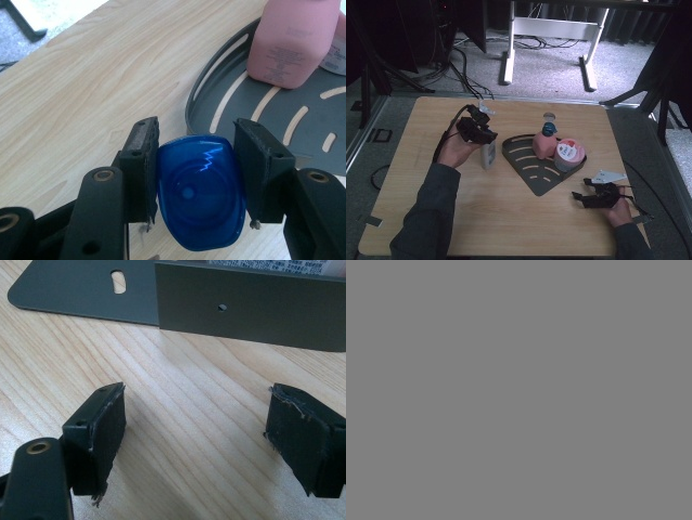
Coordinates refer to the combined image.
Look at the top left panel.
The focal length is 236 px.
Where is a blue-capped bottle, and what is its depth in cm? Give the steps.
Pixel: (200, 197)
Opposite edges: (159, 199), (242, 186)
Size in the image = √((242 − 159)² + (199 − 186)²) = 84 px
Real size ≈ 3.3 cm
Depth = focal length × real size / size in the image = 236 × 3.3 / 84 = 9.3 cm
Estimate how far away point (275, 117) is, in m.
0.267
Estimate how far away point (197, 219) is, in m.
0.090
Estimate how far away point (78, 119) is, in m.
0.291
